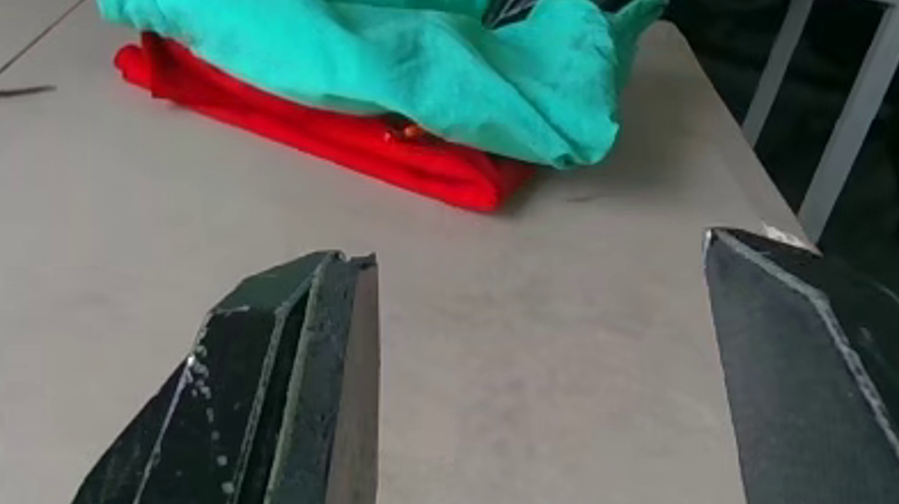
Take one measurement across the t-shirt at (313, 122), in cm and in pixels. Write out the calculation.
Actual size ≈ 19.2 cm
Edges: (116, 51), (513, 195)
Apparent size = √((513 - 116)² + (195 - 51)²) = 422 px
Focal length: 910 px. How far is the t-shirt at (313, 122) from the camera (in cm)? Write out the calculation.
Depth = focal length · actual size / apparent size = 910 · 19.2 / 422 = 41.4 cm
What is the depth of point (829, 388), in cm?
7.0
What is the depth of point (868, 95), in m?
1.331
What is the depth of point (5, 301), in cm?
27.5
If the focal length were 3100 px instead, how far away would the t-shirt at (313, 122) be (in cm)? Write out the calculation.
Depth = focal length · actual size / apparent size = 3100 · 19.2 / 422 = 141.0 cm
